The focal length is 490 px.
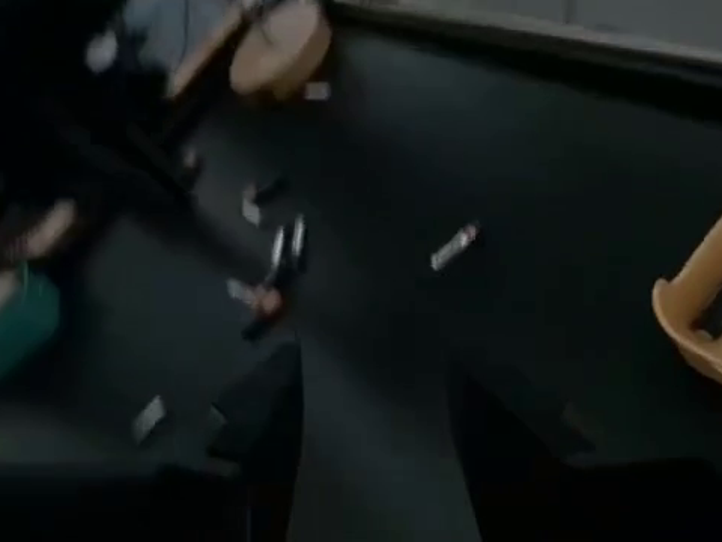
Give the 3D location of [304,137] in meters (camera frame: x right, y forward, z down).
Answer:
(-0.063, 0.537, -0.146)

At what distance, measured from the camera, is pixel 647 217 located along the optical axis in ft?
1.048

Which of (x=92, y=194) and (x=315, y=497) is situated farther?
(x=315, y=497)

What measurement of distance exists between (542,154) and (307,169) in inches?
9.14

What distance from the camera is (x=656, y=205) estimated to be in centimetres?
32.0

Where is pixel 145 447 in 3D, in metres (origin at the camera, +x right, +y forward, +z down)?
(-0.201, 0.439, 0.165)

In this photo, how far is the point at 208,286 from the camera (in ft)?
1.643

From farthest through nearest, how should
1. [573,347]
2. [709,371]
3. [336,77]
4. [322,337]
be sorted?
[336,77] > [322,337] > [573,347] > [709,371]

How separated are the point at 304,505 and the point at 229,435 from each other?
304 mm

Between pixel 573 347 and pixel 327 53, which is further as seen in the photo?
pixel 327 53

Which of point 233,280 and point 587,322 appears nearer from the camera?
point 587,322

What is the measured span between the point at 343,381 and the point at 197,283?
0.742 ft

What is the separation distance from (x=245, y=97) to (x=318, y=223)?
258 mm

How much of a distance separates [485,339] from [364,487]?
4.97 inches

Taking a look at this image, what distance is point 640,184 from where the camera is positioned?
33.2cm

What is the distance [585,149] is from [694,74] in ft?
0.246

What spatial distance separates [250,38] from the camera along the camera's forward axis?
64.2cm

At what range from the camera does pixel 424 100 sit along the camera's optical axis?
0.470 meters

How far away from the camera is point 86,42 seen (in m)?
0.249

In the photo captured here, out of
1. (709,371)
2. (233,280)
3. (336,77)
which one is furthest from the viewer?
(336,77)

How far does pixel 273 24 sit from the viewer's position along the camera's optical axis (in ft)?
2.052

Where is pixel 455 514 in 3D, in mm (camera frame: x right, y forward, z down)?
(55, 291, 143)

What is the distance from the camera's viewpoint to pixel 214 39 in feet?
2.451
